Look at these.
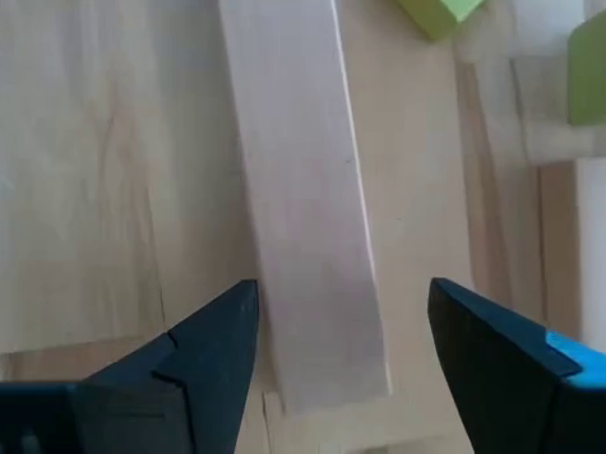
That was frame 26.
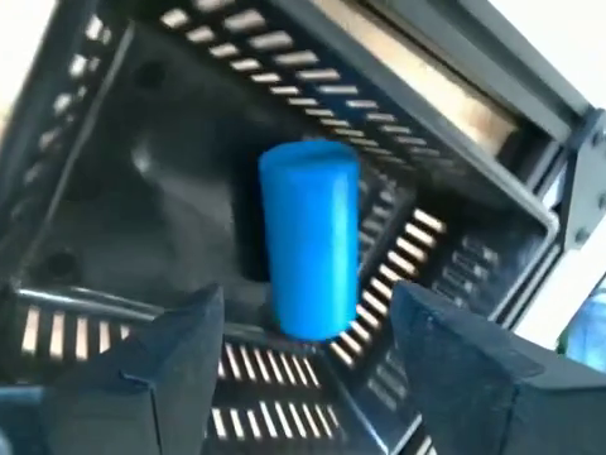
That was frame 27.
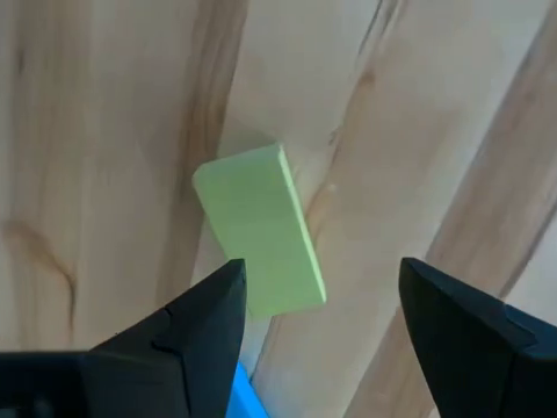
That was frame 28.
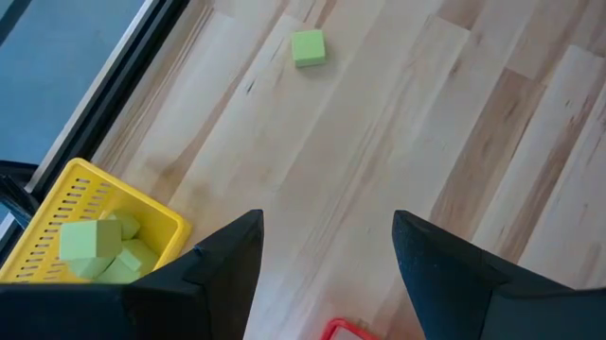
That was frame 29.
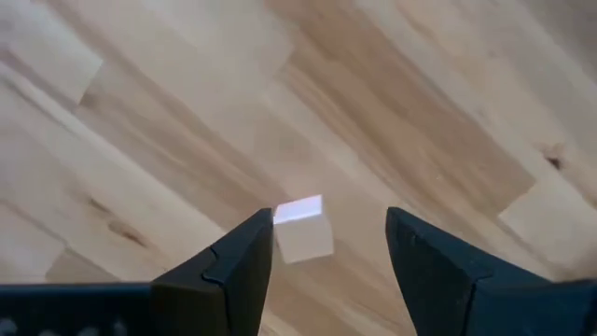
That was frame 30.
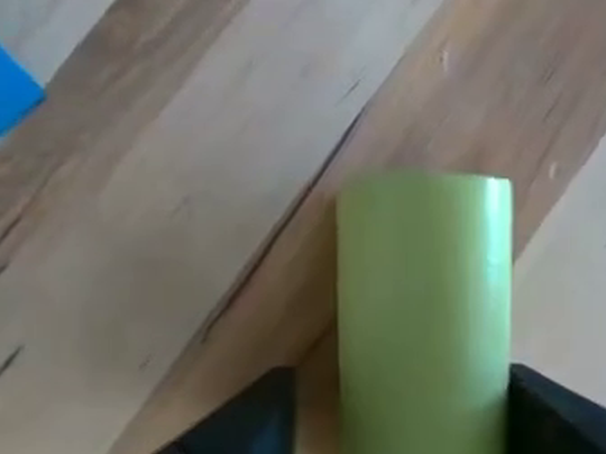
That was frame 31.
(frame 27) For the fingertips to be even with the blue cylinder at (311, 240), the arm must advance 3 centimeters.
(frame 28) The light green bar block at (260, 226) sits 12 centimeters from the camera.
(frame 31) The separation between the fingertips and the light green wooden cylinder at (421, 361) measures 2 centimeters.
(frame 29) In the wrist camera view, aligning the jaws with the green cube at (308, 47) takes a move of 1 centimeter left and 7 centimeters up.
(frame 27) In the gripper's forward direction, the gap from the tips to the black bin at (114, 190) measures 2 centimeters.
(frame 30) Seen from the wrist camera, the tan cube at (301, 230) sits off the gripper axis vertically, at 4 centimeters down.
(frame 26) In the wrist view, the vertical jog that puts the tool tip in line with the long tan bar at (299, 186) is 3 centimeters up.
